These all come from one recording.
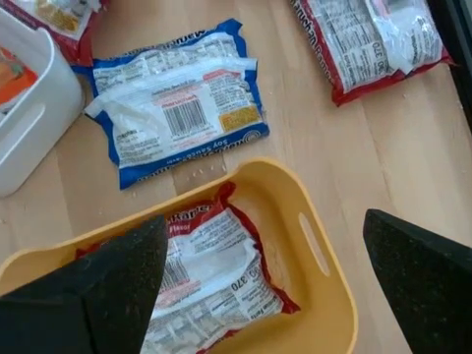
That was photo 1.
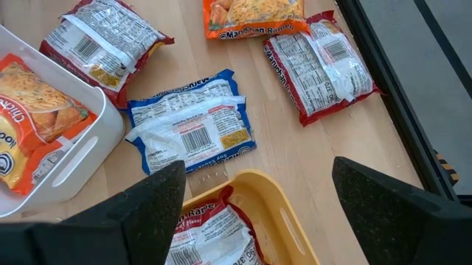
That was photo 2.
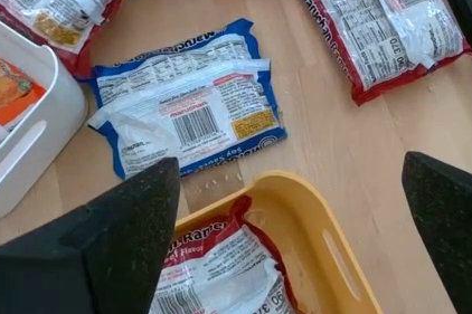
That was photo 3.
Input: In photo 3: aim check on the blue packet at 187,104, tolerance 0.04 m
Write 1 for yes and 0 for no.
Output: 0
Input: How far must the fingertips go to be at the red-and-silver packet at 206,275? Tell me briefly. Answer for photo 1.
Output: The red-and-silver packet at 206,275 is 0.134 m away.
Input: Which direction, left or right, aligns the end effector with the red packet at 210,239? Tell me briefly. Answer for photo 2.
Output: Hmm, left.
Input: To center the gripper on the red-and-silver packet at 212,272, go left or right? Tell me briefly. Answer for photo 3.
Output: Going by the photo, left.
